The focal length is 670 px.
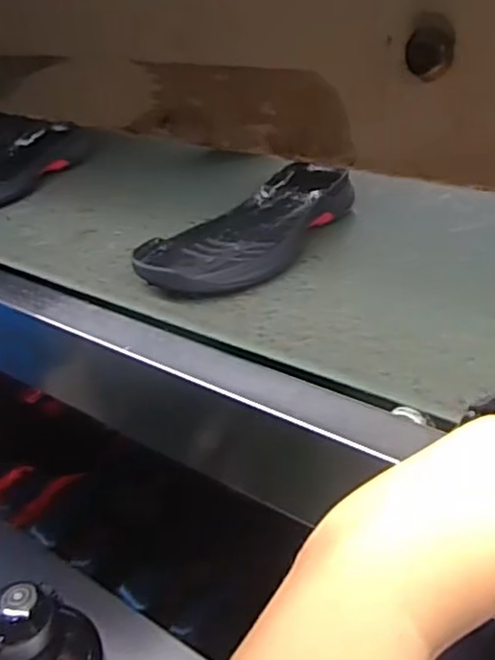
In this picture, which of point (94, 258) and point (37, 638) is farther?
point (94, 258)

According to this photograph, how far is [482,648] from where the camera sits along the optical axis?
0.690 meters

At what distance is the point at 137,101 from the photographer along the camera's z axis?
24.5cm

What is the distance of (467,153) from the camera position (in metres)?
0.178

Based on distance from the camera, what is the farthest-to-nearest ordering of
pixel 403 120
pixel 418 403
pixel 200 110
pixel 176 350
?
pixel 176 350 → pixel 418 403 → pixel 200 110 → pixel 403 120

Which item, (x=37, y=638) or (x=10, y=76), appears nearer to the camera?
(x=10, y=76)

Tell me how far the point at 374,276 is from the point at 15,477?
955 mm

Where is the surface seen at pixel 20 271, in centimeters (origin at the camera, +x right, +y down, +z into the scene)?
(-23.1, -6.1, 69.6)

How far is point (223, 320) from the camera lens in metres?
0.581

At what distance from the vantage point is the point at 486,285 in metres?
0.606

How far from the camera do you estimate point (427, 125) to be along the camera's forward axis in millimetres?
181

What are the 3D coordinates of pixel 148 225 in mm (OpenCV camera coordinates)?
(-116, -122, 791)

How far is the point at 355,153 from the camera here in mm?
200

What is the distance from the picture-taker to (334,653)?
8.43 inches

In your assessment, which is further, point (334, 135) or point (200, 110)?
point (200, 110)

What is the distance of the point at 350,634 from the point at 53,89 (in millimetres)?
236

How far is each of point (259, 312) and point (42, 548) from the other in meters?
0.575

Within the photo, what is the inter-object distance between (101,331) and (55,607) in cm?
25.4

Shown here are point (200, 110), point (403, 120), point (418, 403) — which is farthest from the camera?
point (418, 403)

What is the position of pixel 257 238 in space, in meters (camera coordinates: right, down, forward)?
(0.011, -0.093, 0.678)

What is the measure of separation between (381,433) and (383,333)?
0.137 meters

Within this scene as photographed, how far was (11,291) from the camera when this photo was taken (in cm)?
65.0

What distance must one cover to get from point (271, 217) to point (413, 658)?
0.543m
